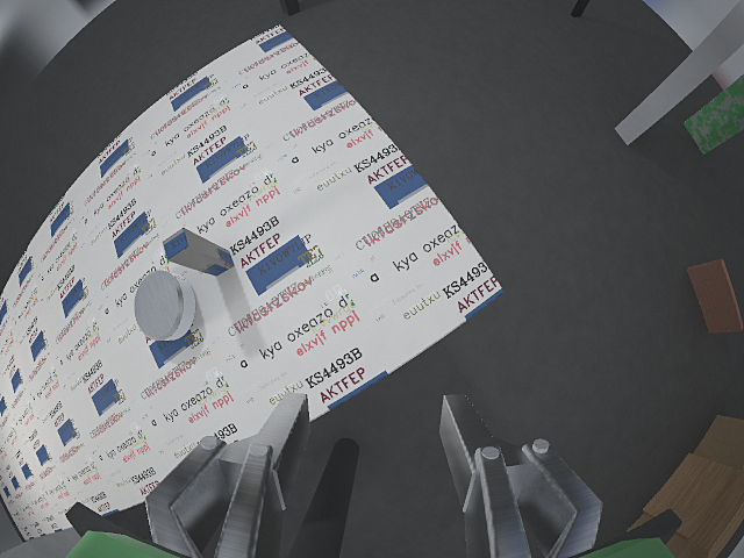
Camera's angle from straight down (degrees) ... 9
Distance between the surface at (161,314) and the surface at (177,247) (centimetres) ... 11.3
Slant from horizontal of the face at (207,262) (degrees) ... 90
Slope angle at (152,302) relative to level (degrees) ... 0
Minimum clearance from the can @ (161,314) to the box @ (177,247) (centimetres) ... 3.6
